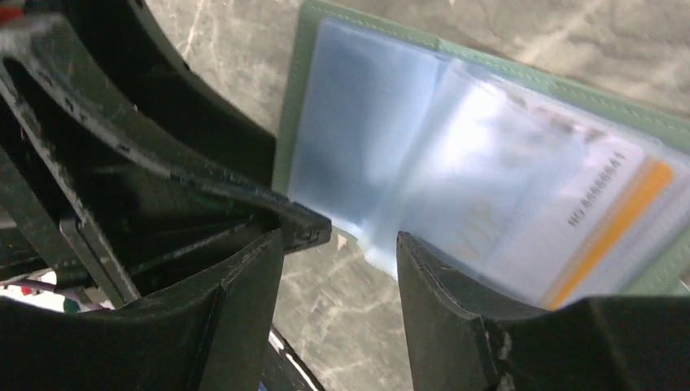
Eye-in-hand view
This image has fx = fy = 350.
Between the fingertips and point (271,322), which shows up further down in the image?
point (271,322)
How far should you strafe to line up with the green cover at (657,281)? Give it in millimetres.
right by 103
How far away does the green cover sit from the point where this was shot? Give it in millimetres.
111
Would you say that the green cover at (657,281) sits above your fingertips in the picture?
no
